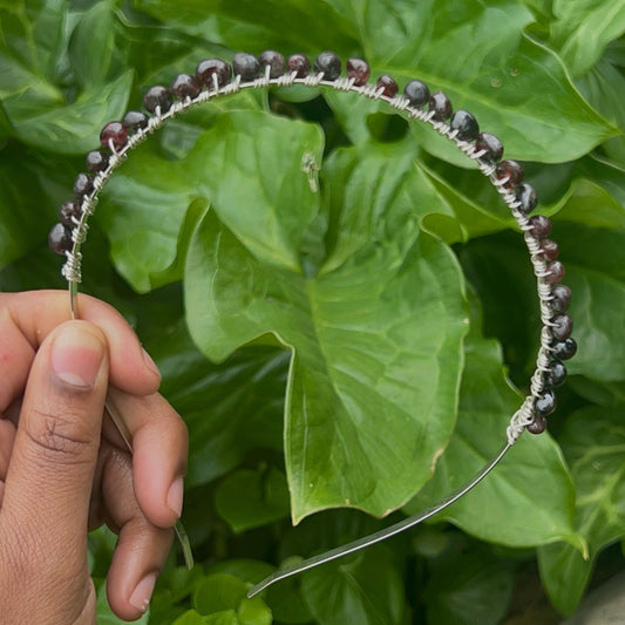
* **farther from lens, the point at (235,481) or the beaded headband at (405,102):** the point at (235,481)
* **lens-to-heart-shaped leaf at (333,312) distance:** 0.391 m
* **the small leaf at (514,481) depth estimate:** 0.394 m
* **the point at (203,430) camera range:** 0.425 m
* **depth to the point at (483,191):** 0.427 m
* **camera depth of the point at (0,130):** 0.416 m
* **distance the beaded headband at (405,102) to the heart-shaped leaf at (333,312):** 0.064 m
